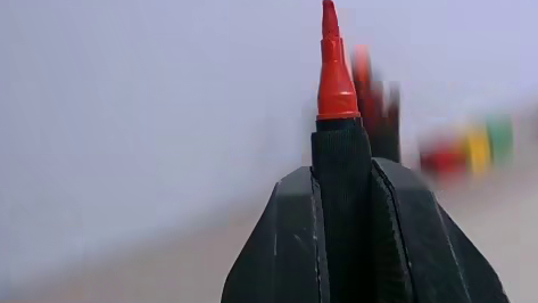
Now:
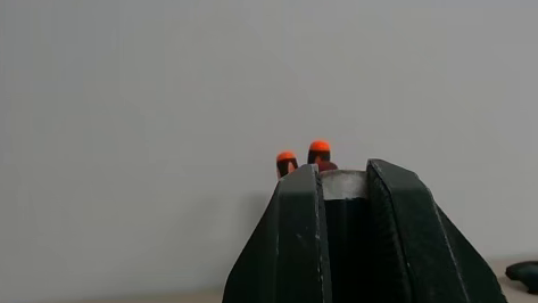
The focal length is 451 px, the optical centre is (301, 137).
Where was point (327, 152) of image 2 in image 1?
[366, 67]
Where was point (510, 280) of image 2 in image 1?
out of view
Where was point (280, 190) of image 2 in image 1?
on the gripper
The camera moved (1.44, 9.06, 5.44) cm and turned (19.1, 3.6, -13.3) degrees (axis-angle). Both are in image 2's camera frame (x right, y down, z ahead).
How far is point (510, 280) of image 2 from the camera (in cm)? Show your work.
Match in image 1: out of view, so can't triangulate
Depth ≈ 58.5 cm
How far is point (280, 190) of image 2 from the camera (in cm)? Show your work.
Match in image 1: it moves with the camera, so can't triangulate
Depth ≈ 7.9 cm
